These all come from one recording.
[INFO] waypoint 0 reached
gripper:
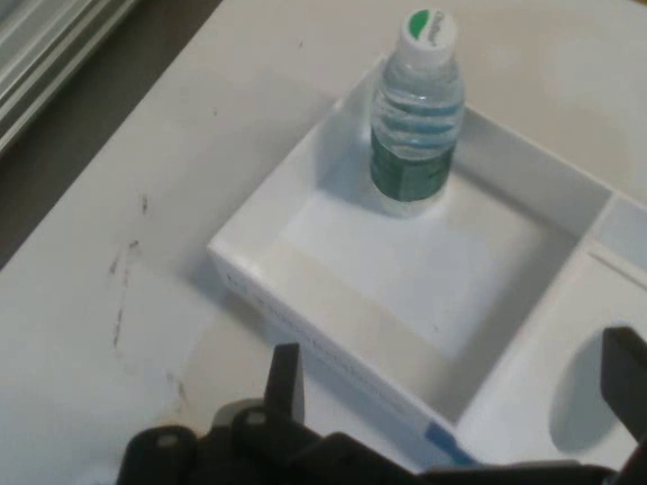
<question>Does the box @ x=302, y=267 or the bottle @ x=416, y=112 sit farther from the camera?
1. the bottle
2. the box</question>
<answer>2.</answer>
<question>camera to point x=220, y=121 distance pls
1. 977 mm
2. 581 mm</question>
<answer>2.</answer>
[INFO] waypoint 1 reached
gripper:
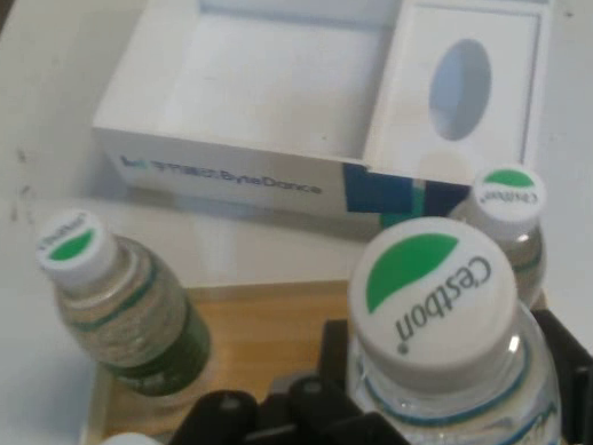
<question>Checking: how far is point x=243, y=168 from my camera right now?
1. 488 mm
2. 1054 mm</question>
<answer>1.</answer>
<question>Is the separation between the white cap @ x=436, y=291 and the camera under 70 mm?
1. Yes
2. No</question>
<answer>2.</answer>
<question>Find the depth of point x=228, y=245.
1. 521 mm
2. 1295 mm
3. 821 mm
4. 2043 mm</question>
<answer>1.</answer>
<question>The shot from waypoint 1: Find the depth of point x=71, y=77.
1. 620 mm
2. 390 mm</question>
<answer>1.</answer>
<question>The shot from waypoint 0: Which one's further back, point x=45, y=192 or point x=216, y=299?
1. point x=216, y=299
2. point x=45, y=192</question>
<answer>2.</answer>
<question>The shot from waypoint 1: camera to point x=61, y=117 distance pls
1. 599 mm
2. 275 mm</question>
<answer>1.</answer>
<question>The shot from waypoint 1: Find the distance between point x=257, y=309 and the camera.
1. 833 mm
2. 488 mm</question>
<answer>2.</answer>
